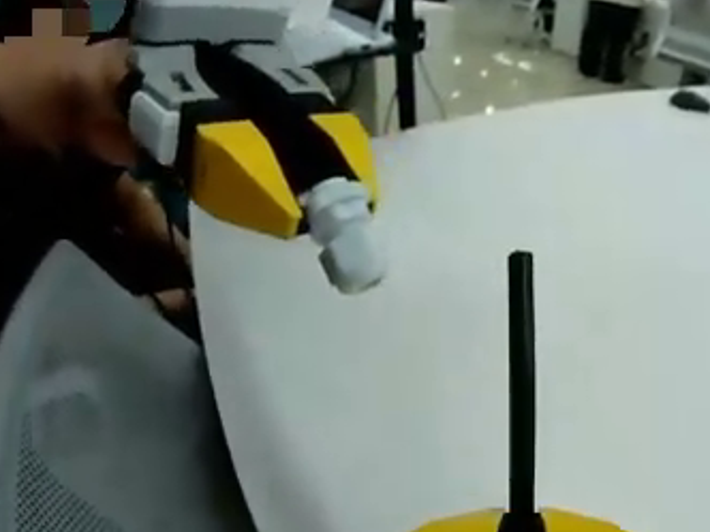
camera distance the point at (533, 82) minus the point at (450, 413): 285.2 cm
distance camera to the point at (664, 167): 52.7 cm
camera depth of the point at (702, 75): 215.1 cm
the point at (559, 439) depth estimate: 26.9 cm
